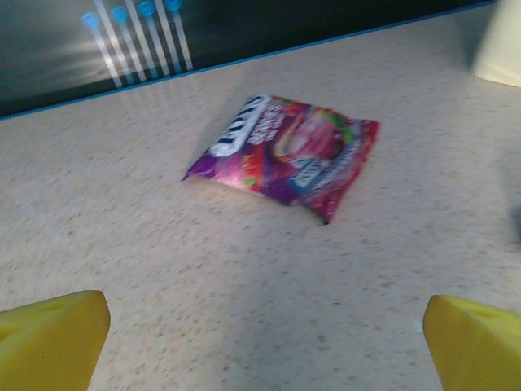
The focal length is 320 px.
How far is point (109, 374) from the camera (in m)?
0.204
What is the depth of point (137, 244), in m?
0.271
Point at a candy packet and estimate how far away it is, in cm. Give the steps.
Pixel: (294, 152)
Edges: (223, 133), (358, 174)
Size in the image = sqrt((358 - 223)**2 + (174 - 133)**2) = 141 px
Actual size ~ 13.1 cm
Depth = focal length * actual size / size in the image = 320 * 13.1 / 141 = 29.7 cm
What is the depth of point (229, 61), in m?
0.513
